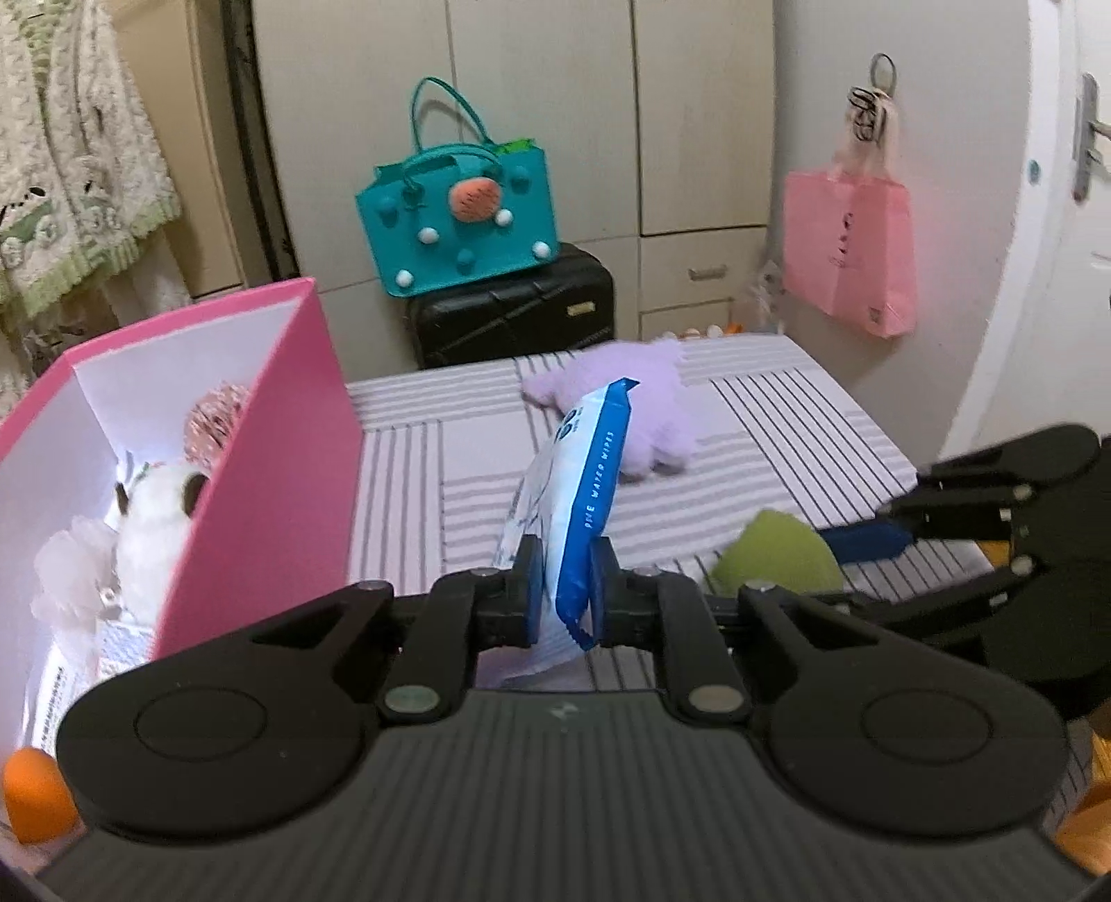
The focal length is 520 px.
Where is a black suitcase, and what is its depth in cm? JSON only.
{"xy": [557, 305], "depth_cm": 82.2}
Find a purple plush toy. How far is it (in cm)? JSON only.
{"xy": [661, 434], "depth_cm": 25.4}
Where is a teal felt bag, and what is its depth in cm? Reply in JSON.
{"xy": [453, 214], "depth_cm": 72.1}
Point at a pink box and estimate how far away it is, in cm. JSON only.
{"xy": [268, 546], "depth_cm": 14.5}
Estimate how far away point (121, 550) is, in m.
0.157
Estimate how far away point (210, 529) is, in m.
0.111
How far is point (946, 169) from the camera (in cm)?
54.6
